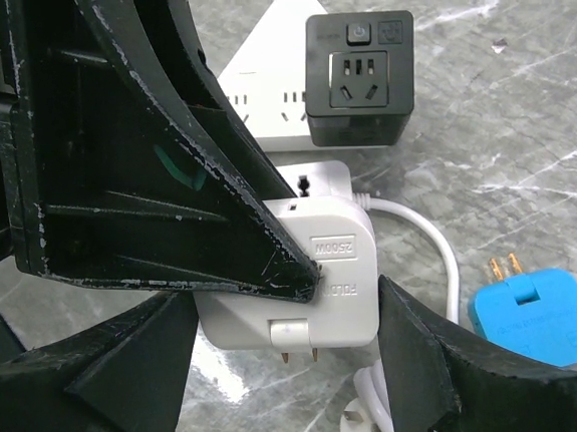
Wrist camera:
**Question:** Does the white plug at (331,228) fail to be nearer the camera than the black square plug adapter?
A) yes
B) no
**Answer:** B

**Question:** Would the white plug need a longer hook than the black square plug adapter to pull it in to the camera?
A) yes
B) no
**Answer:** B

